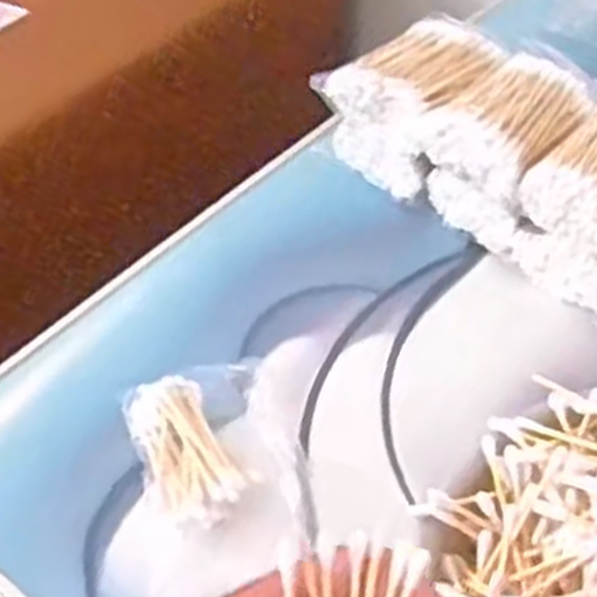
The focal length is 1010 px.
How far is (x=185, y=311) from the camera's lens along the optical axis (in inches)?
19.99

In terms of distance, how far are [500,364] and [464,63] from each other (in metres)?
0.163

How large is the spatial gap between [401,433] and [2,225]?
0.927 ft

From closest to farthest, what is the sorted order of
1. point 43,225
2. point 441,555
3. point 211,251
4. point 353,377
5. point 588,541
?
point 588,541
point 441,555
point 353,377
point 211,251
point 43,225

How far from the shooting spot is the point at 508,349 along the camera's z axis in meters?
0.490

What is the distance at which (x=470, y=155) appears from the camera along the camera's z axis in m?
0.492

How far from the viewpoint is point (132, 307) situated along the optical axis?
0.511m

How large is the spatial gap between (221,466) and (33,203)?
0.827ft

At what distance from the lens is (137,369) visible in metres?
0.485

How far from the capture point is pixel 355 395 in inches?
18.80

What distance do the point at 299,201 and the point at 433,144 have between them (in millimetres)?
88

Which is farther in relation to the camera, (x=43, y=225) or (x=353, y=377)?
(x=43, y=225)

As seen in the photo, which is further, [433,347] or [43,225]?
[43,225]

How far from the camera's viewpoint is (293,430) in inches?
18.21

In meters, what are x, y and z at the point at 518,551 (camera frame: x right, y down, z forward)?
(0.077, 0.089, 0.347)

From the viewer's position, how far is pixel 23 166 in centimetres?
61.7

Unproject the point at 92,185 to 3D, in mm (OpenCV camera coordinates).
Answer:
(-122, -67, 639)

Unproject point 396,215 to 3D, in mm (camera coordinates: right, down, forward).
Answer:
(53, -44, 550)

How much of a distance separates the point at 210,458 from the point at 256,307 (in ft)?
0.317

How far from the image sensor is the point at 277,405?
47.2 cm

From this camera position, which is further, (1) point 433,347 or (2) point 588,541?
(1) point 433,347

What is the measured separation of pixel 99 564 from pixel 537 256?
0.831 ft

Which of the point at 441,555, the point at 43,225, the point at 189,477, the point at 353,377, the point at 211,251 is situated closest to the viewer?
the point at 441,555
